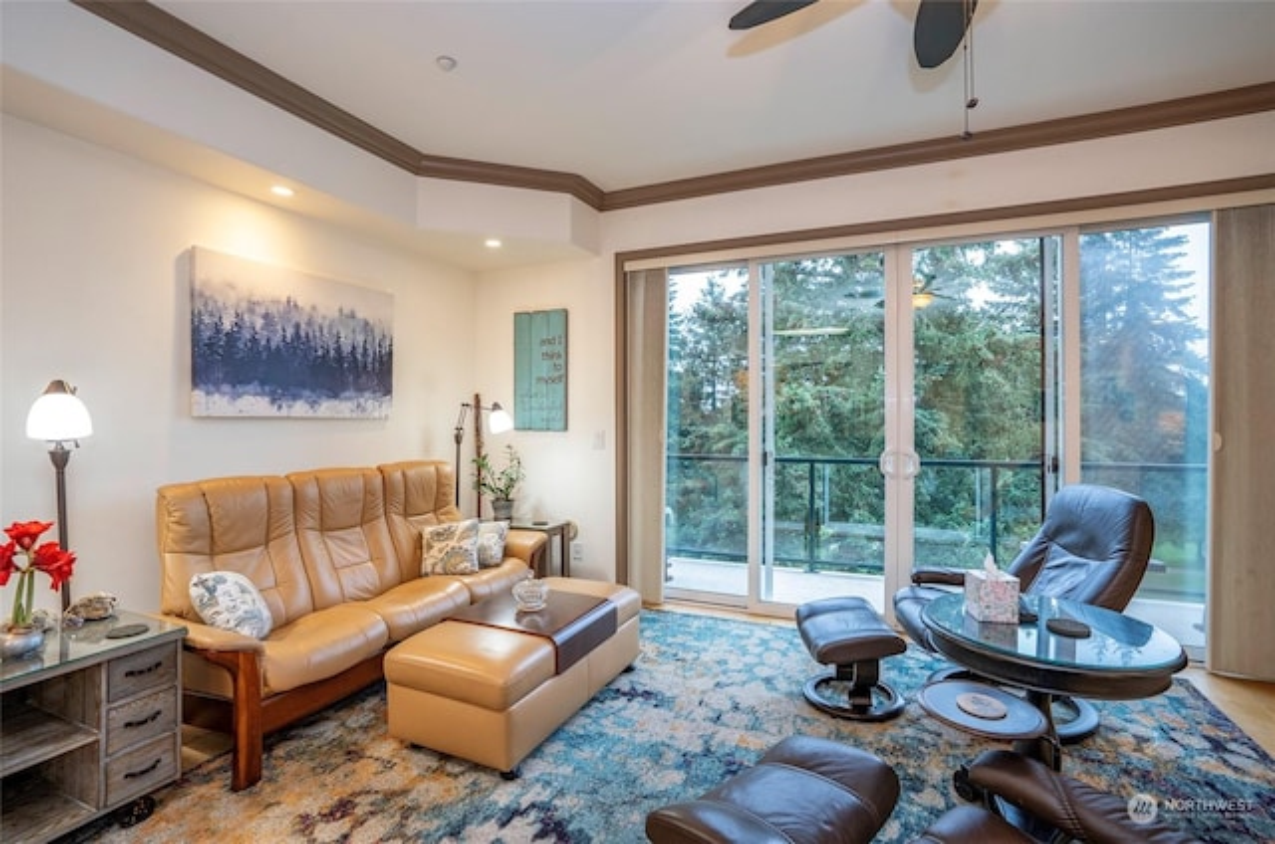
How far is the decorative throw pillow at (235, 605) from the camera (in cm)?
252.0
